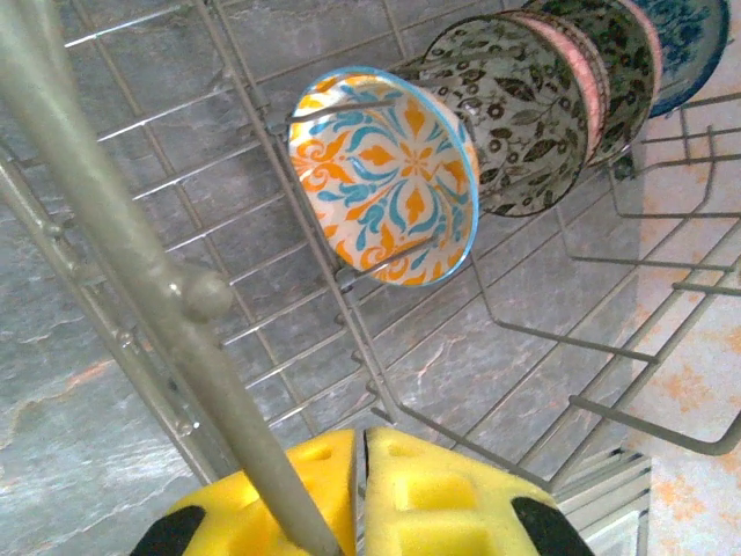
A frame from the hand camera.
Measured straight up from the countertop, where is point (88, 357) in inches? 0.0
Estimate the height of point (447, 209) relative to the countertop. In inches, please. 3.6
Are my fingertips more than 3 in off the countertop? Yes.
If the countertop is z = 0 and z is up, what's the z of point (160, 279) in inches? 9.4
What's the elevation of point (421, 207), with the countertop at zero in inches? 2.8
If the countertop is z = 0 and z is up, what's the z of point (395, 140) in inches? 2.7
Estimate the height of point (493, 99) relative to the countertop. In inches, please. 2.8
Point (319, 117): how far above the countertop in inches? 2.0
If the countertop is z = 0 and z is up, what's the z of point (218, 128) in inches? 0.0
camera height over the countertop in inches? 11.2
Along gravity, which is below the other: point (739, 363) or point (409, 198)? point (409, 198)
